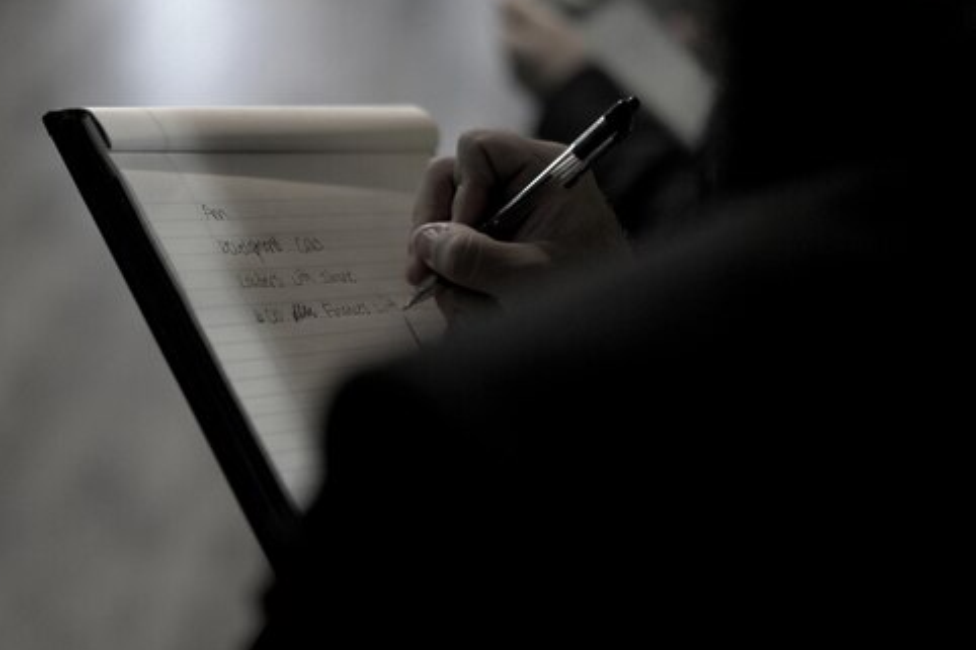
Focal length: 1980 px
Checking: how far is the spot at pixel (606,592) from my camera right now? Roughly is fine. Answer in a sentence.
I'd say 0.59 m.
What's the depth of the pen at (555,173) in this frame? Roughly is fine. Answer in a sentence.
It's 0.90 m away.
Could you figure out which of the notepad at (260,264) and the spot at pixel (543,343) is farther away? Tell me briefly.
the notepad at (260,264)
